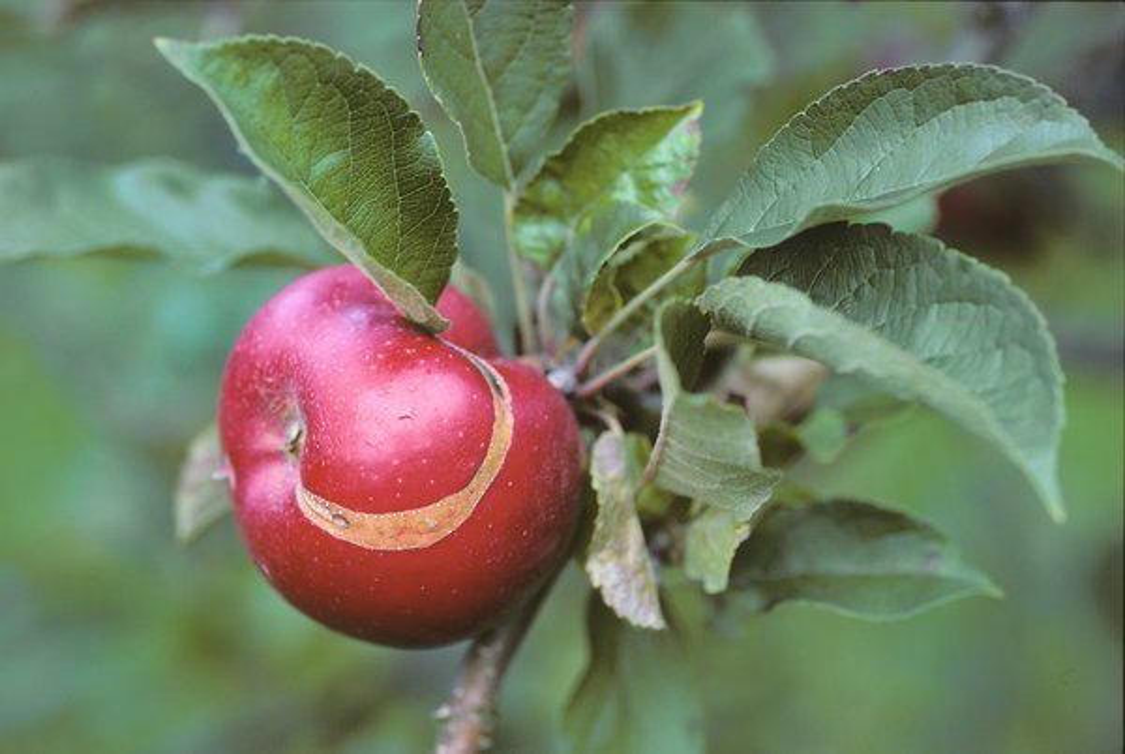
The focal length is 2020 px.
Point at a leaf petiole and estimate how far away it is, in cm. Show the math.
Location: (627, 314)
Opposite edges: (574, 366), (690, 256)
Span in the image = sqrt((690 - 574)^2 + (366 - 256)^2) = 160 px
Physical span: about 3.0 cm
Distance from the camera = focal length * physical span / span in the image = 2020 * 3.0 / 160 = 37.9 cm
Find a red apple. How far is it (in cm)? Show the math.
Location: (392, 466)
Opposite edges: (242, 334), (535, 589)
Span in the image = sqrt((535 - 242)^2 + (589 - 334)^2) = 388 px
Physical span: about 6.6 cm
Distance from the camera = focal length * physical span / span in the image = 2020 * 6.6 / 388 = 34.4 cm
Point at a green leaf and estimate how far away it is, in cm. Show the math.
Location: (897, 147)
Opposite edges: (709, 222), (1062, 102)
Span in the image = sqrt((1062 - 709)^2 + (222 - 102)^2) = 373 px
Physical span: about 6.0 cm
Distance from the camera = focal length * physical span / span in the image = 2020 * 6.0 / 373 = 32.5 cm
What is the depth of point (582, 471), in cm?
36.4
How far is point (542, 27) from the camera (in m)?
0.38
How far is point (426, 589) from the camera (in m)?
0.34
